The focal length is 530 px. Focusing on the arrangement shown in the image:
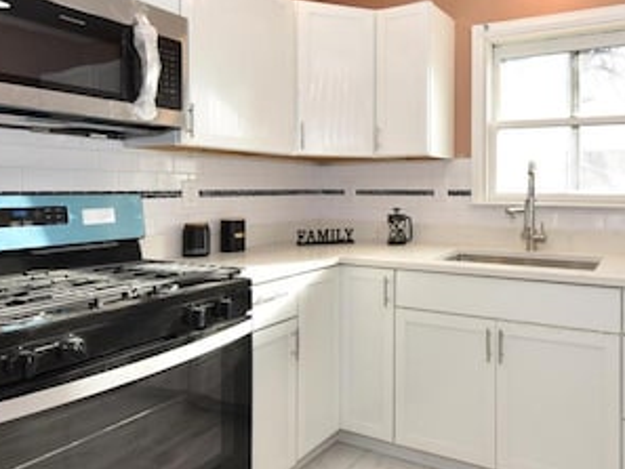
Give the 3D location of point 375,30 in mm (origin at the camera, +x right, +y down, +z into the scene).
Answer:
(339, -1067, 2678)

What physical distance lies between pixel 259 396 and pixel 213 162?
115 cm

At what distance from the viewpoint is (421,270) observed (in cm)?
224

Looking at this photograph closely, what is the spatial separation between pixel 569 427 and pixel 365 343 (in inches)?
36.5

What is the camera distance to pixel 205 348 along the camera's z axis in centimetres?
176

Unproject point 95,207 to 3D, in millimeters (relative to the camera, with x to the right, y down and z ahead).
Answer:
(-751, -118, 2202)

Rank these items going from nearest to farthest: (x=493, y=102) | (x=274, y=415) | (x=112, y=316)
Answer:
1. (x=112, y=316)
2. (x=274, y=415)
3. (x=493, y=102)

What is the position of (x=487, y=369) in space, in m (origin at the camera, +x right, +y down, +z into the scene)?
(0.71, 0.54, 2.10)

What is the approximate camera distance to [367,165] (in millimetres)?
3161

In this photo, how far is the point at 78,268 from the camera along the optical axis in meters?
2.14

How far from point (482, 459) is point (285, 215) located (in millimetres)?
1649

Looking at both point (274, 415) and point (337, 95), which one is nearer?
point (274, 415)

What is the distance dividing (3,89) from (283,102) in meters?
1.21

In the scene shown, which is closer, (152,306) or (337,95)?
(152,306)

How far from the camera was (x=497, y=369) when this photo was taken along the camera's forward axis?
6.77ft

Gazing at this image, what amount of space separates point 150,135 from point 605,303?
5.91 feet

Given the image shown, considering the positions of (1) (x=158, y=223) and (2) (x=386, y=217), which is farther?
(2) (x=386, y=217)

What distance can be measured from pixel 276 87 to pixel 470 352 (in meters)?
1.48

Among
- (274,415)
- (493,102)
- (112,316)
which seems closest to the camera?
(112,316)

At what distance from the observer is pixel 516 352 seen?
6.58ft

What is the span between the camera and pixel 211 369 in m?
1.80

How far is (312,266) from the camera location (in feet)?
7.58

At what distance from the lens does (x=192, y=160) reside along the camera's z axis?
2.62 metres
